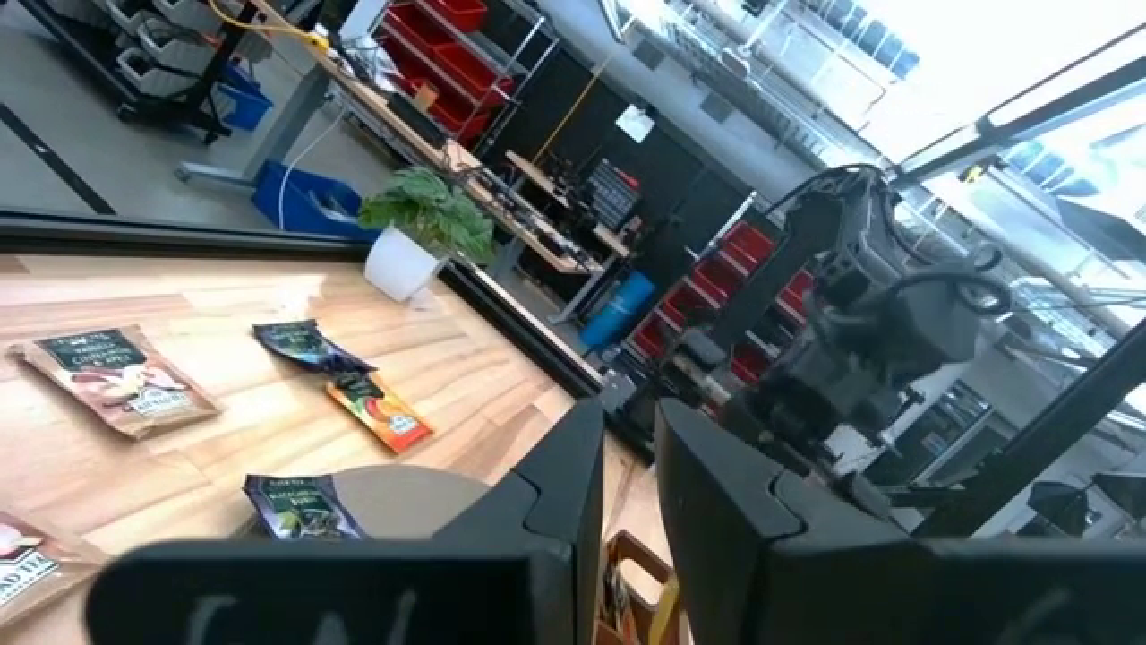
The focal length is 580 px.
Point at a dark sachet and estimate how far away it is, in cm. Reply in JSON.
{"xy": [296, 341], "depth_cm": 43.7}
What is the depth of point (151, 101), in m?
2.50
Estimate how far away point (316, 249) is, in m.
0.58
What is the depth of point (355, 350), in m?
0.49
